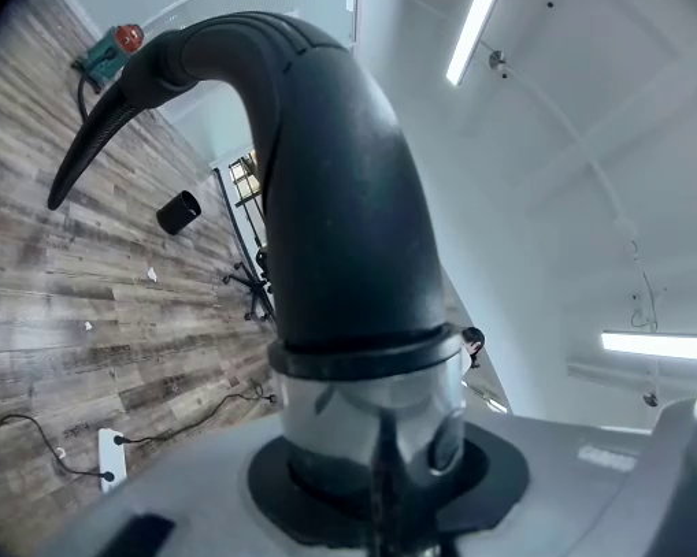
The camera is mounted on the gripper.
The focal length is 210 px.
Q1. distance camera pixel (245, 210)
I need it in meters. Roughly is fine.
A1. About 2.82 m.

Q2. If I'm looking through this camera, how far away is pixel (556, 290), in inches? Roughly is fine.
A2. About 84 in.

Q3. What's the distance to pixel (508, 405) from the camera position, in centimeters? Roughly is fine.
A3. About 219 cm.

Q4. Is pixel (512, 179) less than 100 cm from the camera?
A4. No.

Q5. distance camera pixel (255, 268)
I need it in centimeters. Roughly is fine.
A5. About 247 cm.

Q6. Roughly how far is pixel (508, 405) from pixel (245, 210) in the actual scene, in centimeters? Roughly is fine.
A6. About 485 cm.

